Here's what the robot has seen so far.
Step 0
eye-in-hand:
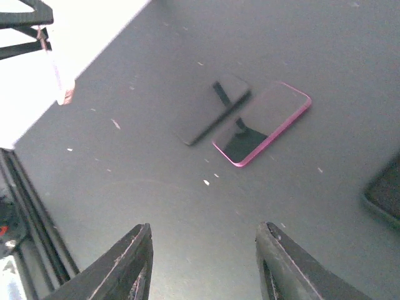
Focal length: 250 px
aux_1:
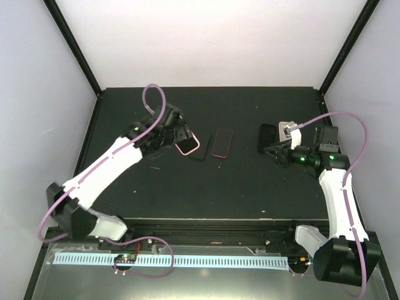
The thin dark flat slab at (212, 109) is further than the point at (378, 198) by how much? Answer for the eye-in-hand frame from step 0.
roughly 16.4cm

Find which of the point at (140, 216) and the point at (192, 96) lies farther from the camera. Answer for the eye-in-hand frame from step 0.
the point at (192, 96)

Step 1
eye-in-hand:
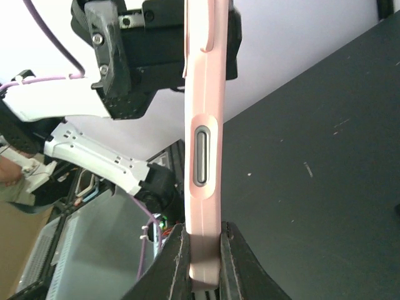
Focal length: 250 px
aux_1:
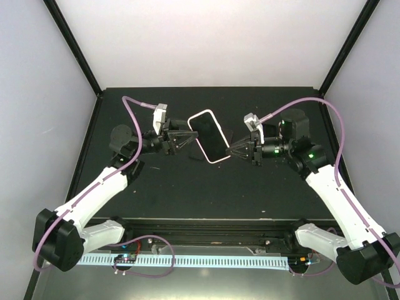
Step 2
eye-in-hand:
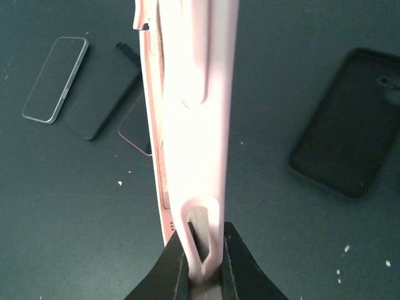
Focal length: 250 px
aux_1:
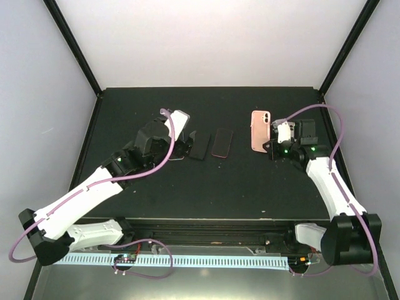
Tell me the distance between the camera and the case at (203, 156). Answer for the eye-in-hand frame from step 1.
roughly 8.0cm

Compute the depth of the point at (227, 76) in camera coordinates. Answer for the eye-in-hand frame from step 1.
roughly 18.7cm

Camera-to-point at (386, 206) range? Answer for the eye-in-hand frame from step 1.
roughly 36.9cm

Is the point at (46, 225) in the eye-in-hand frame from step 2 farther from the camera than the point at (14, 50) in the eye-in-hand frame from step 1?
no

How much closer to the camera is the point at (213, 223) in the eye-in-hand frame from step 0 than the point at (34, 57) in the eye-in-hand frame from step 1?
31.4cm

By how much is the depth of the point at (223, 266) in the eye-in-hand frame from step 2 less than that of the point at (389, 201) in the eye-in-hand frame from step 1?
30.4cm

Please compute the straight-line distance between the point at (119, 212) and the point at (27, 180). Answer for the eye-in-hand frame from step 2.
roughly 16.7cm

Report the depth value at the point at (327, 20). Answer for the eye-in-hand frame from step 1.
roughly 70.8cm

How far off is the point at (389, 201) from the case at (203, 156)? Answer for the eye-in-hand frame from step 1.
roughly 41.9cm

